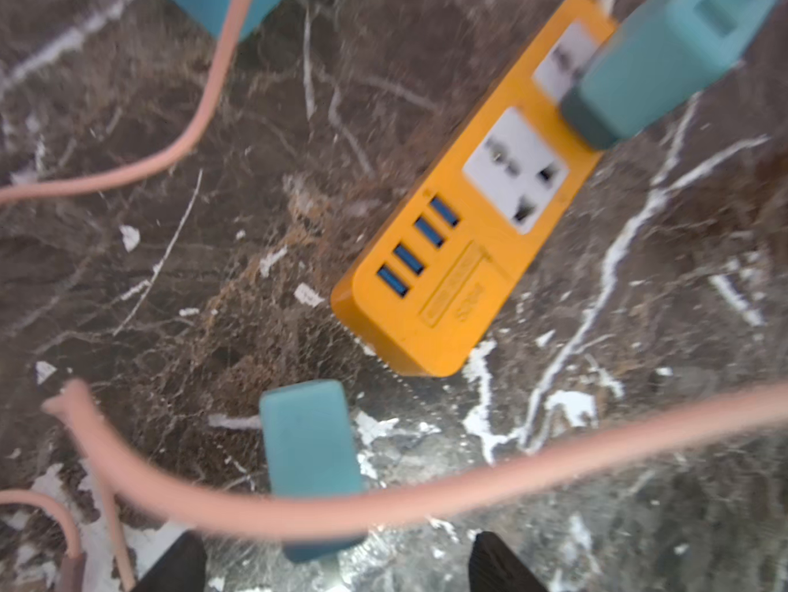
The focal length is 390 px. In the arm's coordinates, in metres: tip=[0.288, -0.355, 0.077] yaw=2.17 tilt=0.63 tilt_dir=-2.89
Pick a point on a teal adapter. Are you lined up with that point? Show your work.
Teal adapter: pixel (682, 39)
Spot straight below the gripper: (302, 487)
Gap right in the image ≈ 0.097 m
Gap up in the image ≈ 0.129 m
Image right, in the arm's axes = (cos(yaw), sin(yaw)) = (cos(2.17), sin(2.17)) = (-0.564, 0.826)
Image up, in the arm's axes = (-sin(yaw), cos(yaw)) = (-0.826, -0.564)
Move = gap right × image right + gap up × image up = 0.097 × (-0.564, 0.826) + 0.129 × (-0.826, -0.564) = (-0.161, 0.007) m
Goal = tip + move = (0.288, -0.355) + (-0.161, 0.007) = (0.127, -0.348) m
Distance to move = √((-0.161)² + 0.007²) = 0.161 m
Lined up (within 0.02 m)? 0.161 ≥ 0.02, so no
